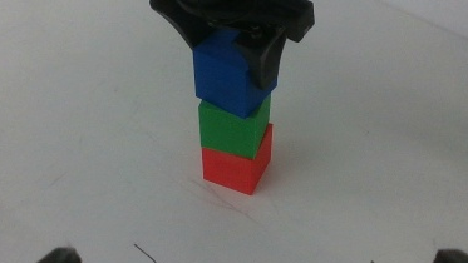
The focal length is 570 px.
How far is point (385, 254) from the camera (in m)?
0.488
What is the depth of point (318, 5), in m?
0.717
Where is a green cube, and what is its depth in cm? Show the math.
Pixel: (232, 134)
Endpoints: (199, 131), (266, 127)
Span in pixels = sqrt((266 - 199)^2 + (131 - 127)^2) = 67 px
Actual span: about 5.7 cm
Distance from the camera = focal length * actual span / span in pixels = 570 * 5.7 / 67 = 48.5 cm
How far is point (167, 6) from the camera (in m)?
0.393
